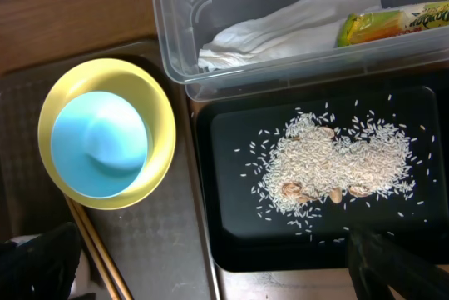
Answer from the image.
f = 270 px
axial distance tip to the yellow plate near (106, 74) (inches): 10.9
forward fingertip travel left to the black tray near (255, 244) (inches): 7.0
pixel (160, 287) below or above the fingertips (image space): below
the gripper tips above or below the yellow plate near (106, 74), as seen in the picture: below
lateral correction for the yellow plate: left
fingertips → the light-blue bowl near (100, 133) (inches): 11.7
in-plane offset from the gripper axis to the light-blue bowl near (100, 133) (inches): left 5.7, down 2.2
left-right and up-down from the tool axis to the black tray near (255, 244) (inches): right 2.2, down 6.7
